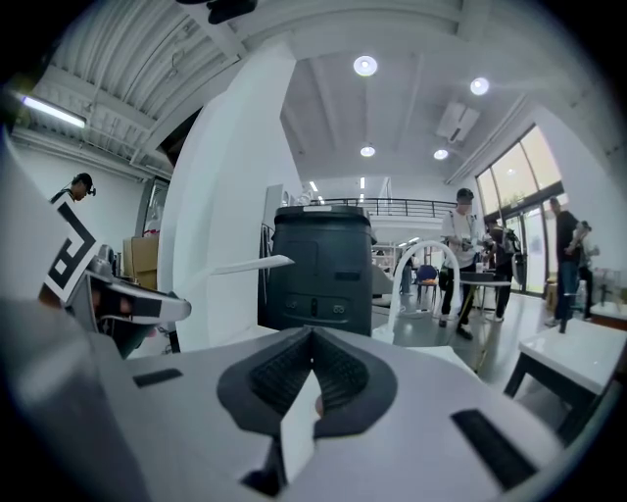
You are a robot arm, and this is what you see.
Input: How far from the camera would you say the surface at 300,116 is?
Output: about 13 feet
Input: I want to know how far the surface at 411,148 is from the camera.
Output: about 14 feet
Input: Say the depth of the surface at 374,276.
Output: about 4 feet
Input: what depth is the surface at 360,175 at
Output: about 18 feet
